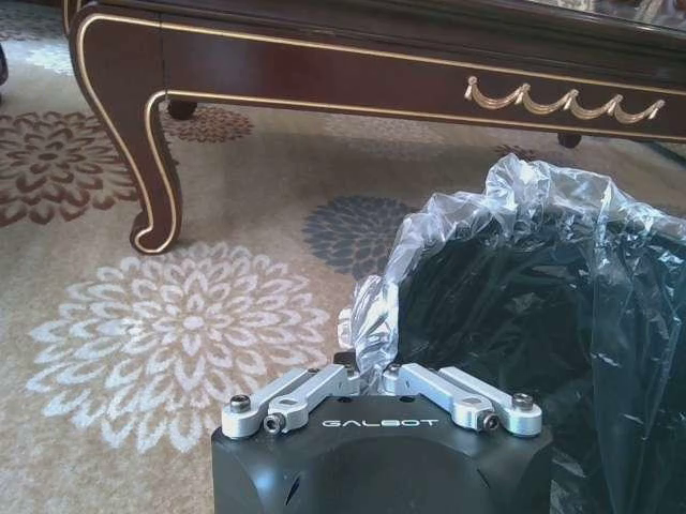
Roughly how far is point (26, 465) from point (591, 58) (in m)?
1.050

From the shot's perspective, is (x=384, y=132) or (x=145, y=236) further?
(x=384, y=132)

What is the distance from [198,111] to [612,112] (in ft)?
3.880

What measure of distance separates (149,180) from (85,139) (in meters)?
0.566

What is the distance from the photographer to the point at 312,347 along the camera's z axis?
700 mm

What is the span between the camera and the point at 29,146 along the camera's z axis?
3.438ft

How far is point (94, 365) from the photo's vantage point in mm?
607

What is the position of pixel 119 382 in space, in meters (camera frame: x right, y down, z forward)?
(-0.318, 0.170, 0.593)

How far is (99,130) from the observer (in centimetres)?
117.3

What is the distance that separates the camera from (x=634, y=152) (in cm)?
185.1

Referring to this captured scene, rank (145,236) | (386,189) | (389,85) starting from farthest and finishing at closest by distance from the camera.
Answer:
(386,189)
(145,236)
(389,85)

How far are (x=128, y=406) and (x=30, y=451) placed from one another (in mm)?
111

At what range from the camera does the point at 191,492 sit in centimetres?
49.7

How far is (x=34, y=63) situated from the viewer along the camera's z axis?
1485mm

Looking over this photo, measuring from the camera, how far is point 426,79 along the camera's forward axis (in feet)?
2.351

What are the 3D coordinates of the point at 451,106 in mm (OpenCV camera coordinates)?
(193, -281, 759)

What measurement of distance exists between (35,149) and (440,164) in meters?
1.139

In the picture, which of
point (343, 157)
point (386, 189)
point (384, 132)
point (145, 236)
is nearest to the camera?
point (145, 236)

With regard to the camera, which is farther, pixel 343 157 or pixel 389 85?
pixel 343 157

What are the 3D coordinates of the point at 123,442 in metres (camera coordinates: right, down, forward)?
(-0.279, 0.228, 0.529)

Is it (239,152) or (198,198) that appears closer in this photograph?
(198,198)

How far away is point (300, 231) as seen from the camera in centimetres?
95.5

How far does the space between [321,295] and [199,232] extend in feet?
0.988
